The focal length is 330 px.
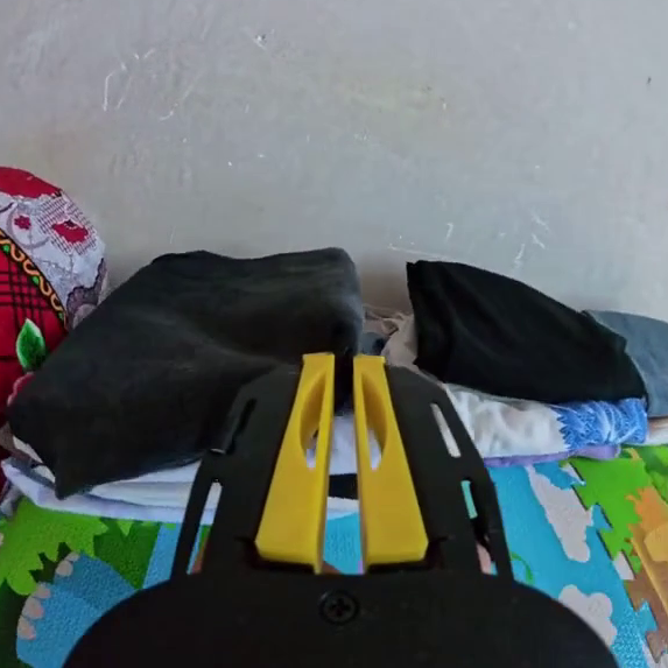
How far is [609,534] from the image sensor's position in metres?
0.289

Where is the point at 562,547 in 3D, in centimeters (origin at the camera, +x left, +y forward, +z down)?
(-27.3, 28.3, 25.4)

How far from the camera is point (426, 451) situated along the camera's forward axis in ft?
0.258

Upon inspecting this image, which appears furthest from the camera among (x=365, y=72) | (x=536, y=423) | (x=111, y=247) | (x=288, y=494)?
(x=111, y=247)

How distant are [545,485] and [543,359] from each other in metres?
0.176

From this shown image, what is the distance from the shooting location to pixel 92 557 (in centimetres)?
21.9

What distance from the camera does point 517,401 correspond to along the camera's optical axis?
1.195 ft

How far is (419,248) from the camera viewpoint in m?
0.605

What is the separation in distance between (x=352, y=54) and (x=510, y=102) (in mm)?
291

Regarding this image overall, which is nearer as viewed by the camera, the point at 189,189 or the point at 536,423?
the point at 536,423

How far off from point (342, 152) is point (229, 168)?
0.191 metres

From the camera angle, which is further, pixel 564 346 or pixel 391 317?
pixel 391 317

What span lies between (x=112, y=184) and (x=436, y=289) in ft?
1.910

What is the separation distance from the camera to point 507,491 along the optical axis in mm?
355

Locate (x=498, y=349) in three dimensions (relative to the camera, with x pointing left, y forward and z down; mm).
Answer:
(-200, 370, 17)

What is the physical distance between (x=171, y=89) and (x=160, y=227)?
9.62 inches

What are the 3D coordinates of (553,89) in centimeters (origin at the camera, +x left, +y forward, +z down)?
(-40.7, 43.8, -47.1)

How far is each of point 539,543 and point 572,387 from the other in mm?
204

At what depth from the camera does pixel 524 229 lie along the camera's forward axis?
59.2 centimetres

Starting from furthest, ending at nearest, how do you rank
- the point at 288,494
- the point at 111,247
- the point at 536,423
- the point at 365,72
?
the point at 111,247
the point at 365,72
the point at 536,423
the point at 288,494

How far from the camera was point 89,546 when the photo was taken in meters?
0.228

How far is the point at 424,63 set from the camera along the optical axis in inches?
16.81
